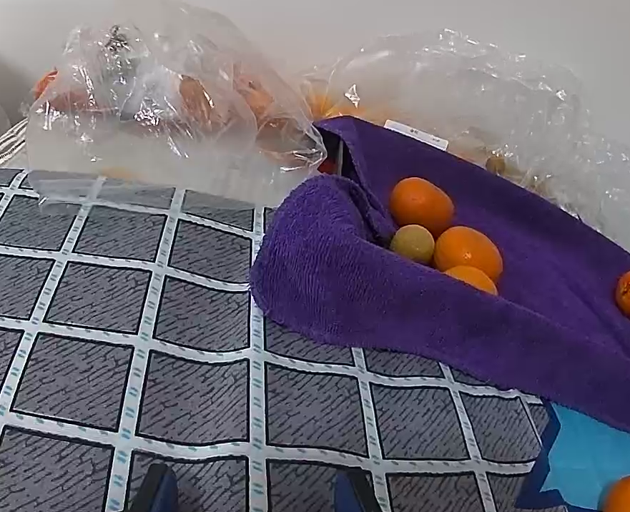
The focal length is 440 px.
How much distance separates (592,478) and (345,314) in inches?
5.58

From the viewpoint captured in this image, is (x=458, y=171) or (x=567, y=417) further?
(x=458, y=171)

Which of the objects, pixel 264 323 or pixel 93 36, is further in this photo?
pixel 93 36

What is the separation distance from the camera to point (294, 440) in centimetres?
12.9

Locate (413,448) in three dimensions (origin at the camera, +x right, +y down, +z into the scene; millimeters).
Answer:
(37, 66, 142)

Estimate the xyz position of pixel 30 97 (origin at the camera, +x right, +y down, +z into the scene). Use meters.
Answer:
(-0.316, -0.210, 0.418)

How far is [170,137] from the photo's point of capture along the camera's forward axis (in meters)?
0.246

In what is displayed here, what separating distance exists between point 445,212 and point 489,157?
0.646ft

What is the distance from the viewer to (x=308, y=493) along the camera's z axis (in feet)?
0.378

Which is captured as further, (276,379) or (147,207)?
(147,207)

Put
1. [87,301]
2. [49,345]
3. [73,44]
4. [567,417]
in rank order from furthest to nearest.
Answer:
[73,44]
[567,417]
[87,301]
[49,345]

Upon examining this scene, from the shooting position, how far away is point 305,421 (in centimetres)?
13.7

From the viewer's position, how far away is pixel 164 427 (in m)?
0.120

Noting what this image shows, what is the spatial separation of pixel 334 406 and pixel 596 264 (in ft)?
1.085

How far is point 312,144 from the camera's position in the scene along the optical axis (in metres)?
0.245

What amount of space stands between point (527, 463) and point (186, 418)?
13.6 cm

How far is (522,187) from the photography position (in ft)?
1.149

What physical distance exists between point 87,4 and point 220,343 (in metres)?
0.431

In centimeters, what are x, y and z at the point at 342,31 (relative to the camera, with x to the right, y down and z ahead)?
(3.4, -23.6, 41.4)

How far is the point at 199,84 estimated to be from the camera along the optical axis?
272mm

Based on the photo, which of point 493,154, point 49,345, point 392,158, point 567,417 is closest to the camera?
point 49,345

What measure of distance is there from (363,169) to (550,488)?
8.17 inches

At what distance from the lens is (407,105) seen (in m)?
0.392
